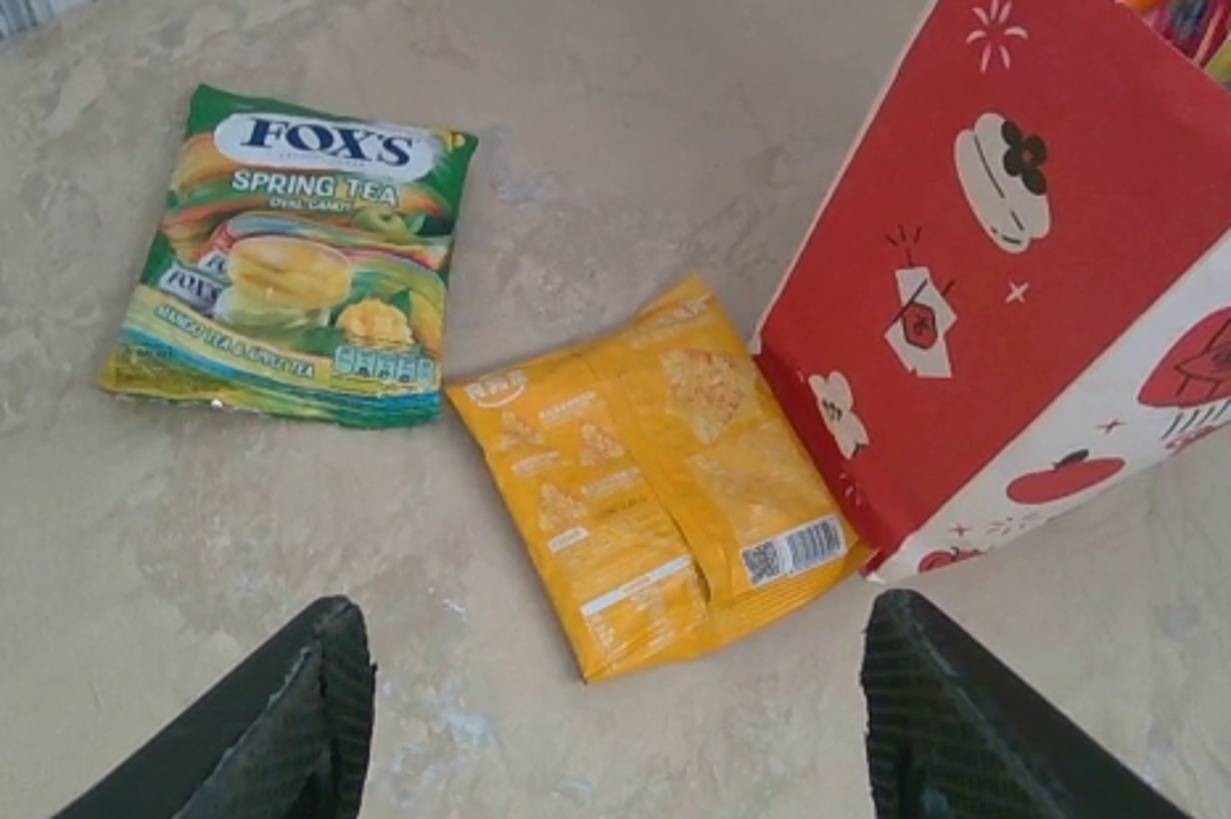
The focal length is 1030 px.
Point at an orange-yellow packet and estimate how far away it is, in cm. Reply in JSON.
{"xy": [674, 511], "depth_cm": 41.2}
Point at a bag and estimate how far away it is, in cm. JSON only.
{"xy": [1073, 260], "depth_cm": 28.0}
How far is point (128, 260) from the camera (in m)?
0.451
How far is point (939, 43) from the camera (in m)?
0.301
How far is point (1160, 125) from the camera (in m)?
0.244
